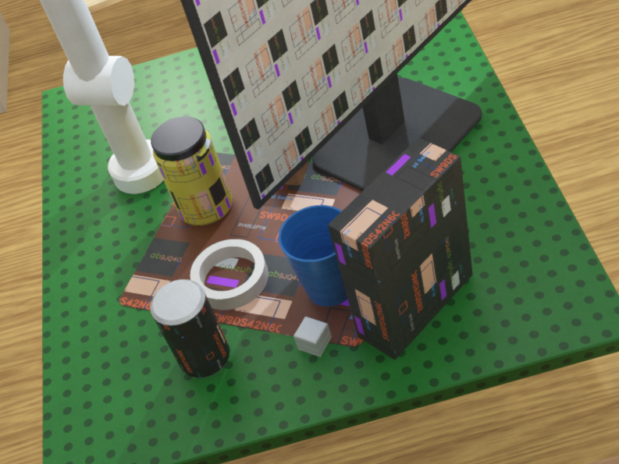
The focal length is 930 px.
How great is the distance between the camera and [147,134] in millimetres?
1484

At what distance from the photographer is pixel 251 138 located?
1100mm

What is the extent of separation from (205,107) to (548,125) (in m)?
1.09

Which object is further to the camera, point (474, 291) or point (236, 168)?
point (236, 168)

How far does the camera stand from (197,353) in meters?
1.11

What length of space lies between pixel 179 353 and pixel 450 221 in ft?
1.17

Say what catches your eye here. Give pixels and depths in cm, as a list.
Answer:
- cube (312, 336): 112.4 cm
- monitor (322, 81): 116.2 cm
- cup (314, 244): 119.5 cm

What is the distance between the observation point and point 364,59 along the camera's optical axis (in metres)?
1.21

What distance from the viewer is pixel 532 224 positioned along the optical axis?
1.21 metres

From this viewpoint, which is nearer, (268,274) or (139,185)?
(268,274)

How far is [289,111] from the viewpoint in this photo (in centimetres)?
113.4

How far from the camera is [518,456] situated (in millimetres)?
1735

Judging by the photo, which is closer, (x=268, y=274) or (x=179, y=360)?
(x=179, y=360)

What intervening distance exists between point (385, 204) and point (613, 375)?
1004 mm

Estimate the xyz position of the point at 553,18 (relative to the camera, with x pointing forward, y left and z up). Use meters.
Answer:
(2.546, -0.666, 0.583)

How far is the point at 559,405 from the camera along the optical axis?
178.8 cm

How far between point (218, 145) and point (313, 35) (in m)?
0.37

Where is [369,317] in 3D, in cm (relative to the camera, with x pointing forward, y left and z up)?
(108.3, -7.0, -9.9)
